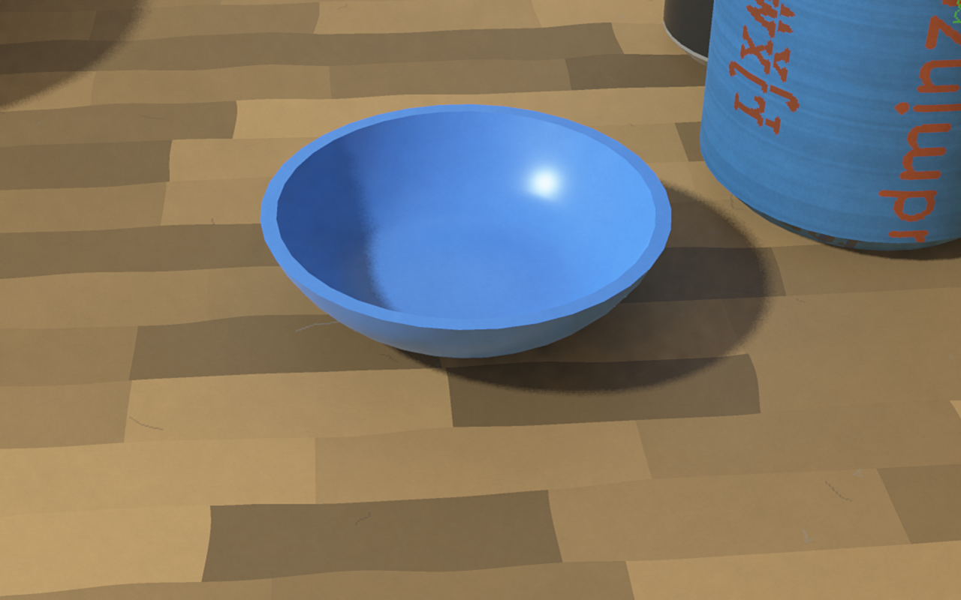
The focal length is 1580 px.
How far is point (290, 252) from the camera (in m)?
0.295
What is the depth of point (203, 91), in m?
0.380
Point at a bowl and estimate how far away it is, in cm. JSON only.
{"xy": [465, 227], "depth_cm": 32.6}
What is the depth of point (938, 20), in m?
0.290
